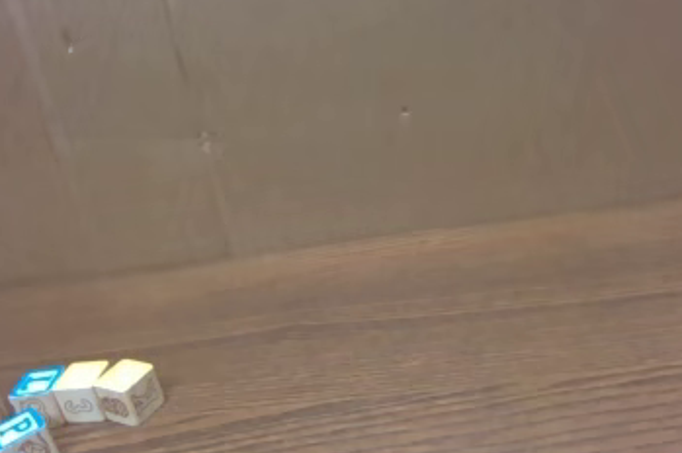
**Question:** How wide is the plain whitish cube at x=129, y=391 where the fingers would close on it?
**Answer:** Around 1.8 inches, I'd say.

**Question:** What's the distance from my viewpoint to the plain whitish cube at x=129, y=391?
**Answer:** I'd estimate 16.3 inches.

